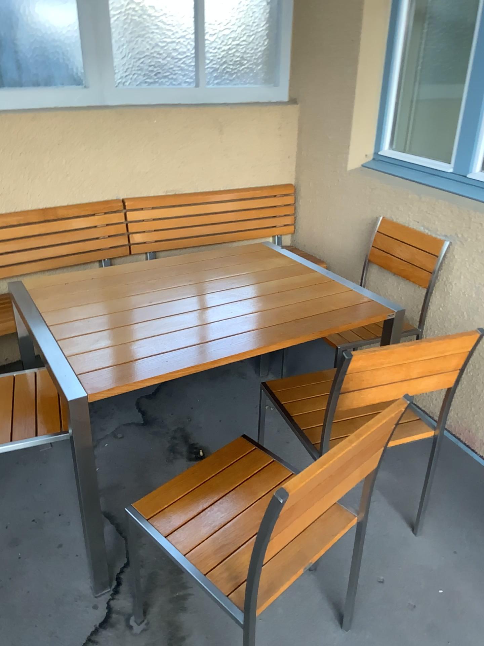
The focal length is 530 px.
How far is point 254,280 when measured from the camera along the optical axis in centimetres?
212

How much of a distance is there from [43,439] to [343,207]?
2.00m

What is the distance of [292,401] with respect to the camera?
189 centimetres

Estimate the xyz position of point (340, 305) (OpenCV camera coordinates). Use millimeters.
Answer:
(360, -38, 1934)

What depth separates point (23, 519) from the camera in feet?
6.38

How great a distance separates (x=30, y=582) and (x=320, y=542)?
3.26 ft

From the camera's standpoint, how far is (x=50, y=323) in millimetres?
1746

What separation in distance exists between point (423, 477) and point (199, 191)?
197 cm

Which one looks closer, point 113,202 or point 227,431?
point 227,431

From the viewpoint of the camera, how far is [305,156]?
316 centimetres

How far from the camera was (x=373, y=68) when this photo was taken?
8.75 feet

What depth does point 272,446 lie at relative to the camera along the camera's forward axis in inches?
93.0

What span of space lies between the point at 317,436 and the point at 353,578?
0.45m

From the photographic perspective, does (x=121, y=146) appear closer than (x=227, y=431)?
No

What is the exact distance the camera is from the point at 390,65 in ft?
9.27

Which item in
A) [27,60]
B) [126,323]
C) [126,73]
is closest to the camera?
[126,323]

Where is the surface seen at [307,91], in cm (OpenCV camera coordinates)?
(38, -128, 303)

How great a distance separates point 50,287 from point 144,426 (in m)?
0.80

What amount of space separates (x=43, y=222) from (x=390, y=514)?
210 cm

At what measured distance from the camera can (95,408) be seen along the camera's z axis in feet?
8.16

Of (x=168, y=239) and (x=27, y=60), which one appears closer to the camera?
(x=27, y=60)

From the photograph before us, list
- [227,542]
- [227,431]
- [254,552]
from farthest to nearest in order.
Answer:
[227,431] → [227,542] → [254,552]

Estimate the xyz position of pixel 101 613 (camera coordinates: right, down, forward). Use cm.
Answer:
(-43, 90, 162)
